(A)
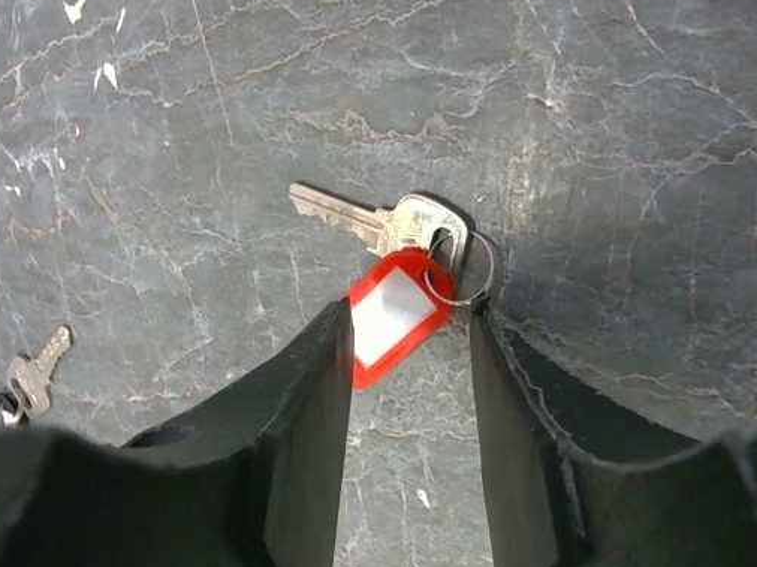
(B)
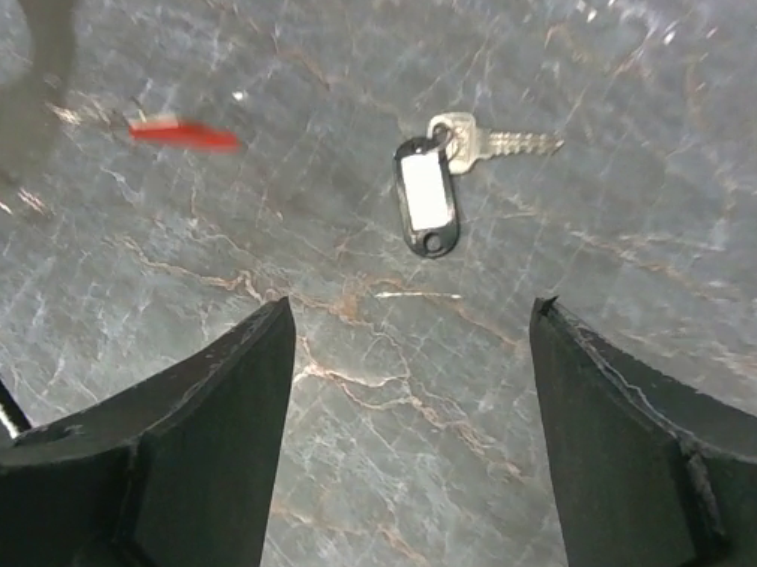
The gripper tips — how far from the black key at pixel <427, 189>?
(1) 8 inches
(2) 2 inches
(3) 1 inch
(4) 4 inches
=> 4
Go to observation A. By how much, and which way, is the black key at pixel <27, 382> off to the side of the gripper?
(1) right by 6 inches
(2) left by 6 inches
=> 2
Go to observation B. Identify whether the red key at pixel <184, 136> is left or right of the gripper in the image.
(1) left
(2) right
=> 1
